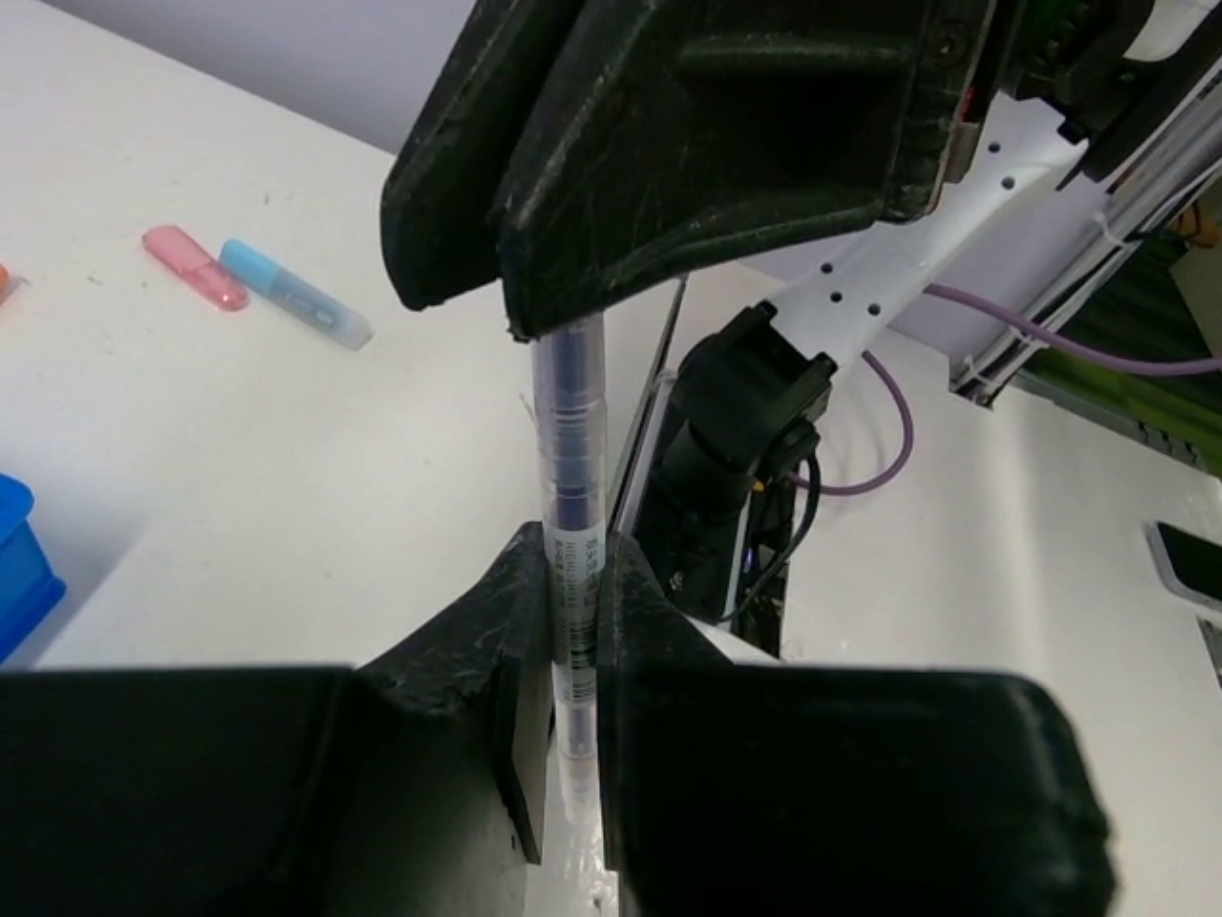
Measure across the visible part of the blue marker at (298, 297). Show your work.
Physical size ~ 11.7 cm
Endpoints: (222, 250), (367, 340)
Size in pixels = sqrt((367 - 222)**2 + (340 - 250)**2) = 171 px
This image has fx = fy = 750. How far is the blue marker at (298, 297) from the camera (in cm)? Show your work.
Distance from the camera = focal length * physical size / size in pixels = 750 * 11.7 / 171 = 51.3 cm
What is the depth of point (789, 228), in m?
0.11
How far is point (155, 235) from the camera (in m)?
0.51
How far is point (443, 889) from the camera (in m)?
0.06
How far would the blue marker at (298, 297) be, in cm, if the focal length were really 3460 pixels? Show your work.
Distance from the camera = focal length * physical size / size in pixels = 3460 * 11.7 / 171 = 236.7 cm
